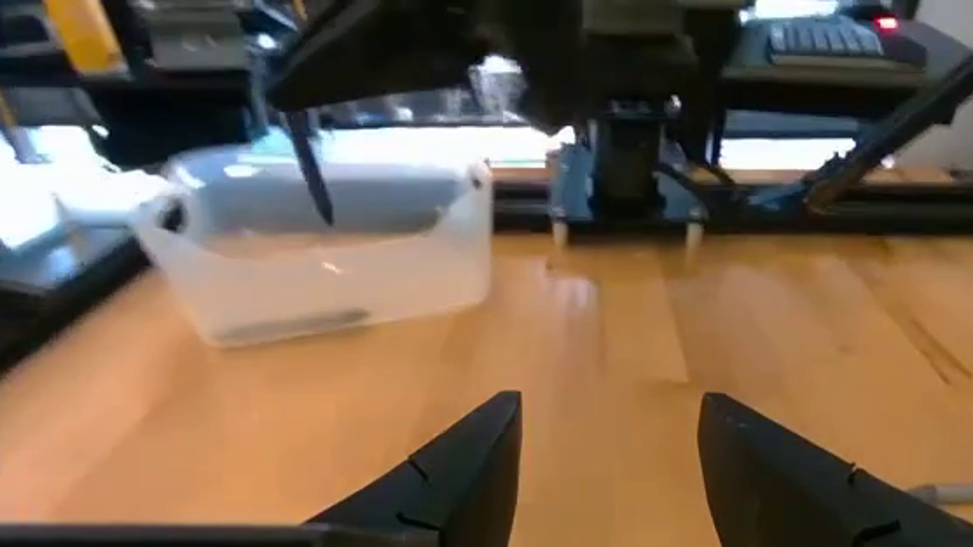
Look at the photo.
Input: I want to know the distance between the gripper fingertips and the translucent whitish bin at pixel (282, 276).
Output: The translucent whitish bin lies roughly 269 millimeters from the fingertips.
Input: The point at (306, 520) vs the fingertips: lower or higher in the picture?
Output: In the picture, the point at (306, 520) appears lower than the fingertips.
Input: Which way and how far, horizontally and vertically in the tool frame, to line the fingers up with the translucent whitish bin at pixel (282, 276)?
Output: The alignment correction needed for the translucent whitish bin at pixel (282, 276) in the gripper frame is 169 millimeters left and 30 millimeters down.
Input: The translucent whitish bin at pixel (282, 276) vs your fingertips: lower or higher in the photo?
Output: In the photo, the translucent whitish bin at pixel (282, 276) appears higher than the fingertips.
